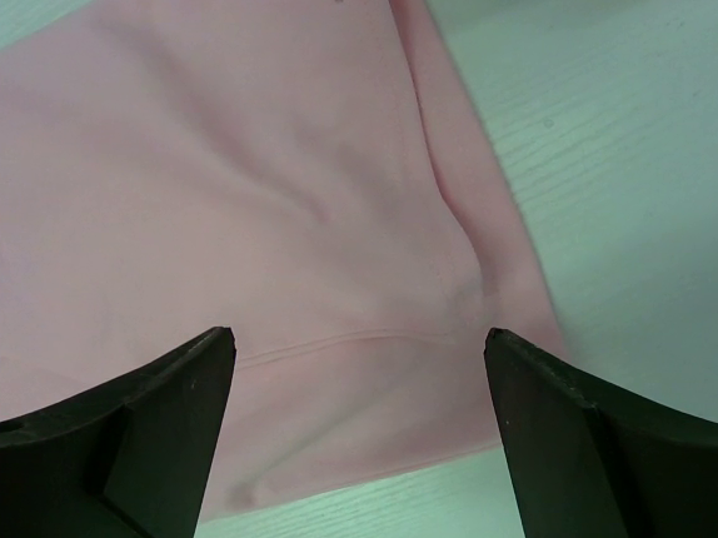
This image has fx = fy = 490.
**Question:** What distance separates point (702, 339) from point (294, 218), in inches?
**Answer:** 6.9 inches

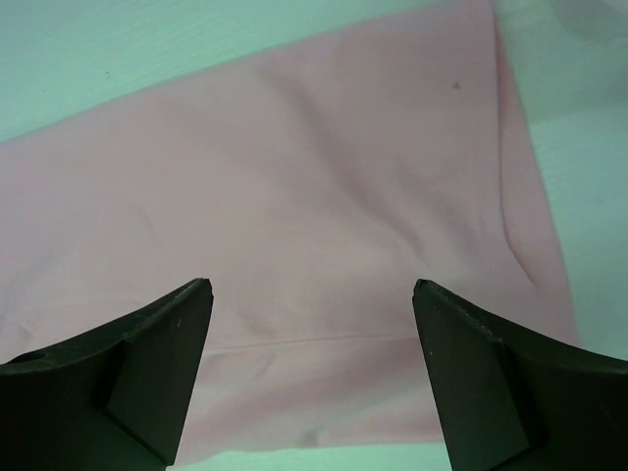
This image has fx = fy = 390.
**Question:** What distance separates point (330, 372) from point (124, 220), in inches?
**Answer:** 6.8 inches

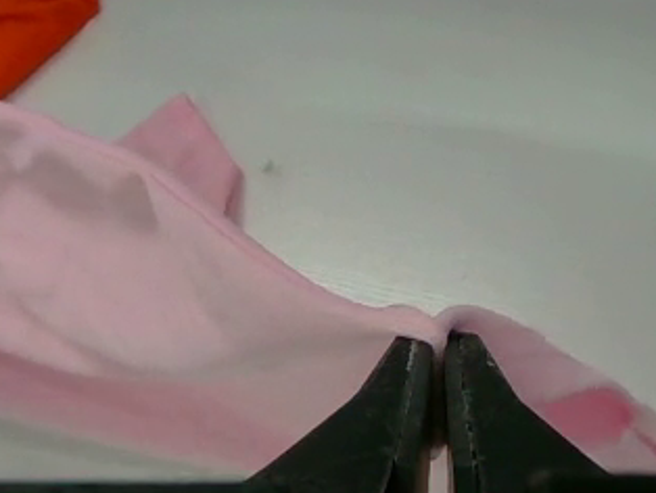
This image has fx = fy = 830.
**Question:** What distance separates point (652, 266) from point (349, 153), in inches?
**Answer:** 9.2 inches

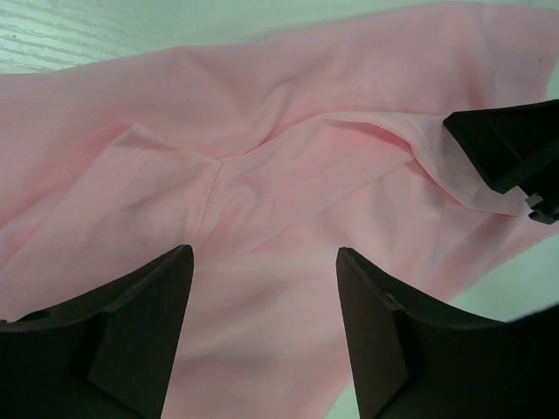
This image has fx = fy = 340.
**Question:** What distance separates point (134, 59) from point (68, 197), in inches?
**Answer:** 3.0 inches

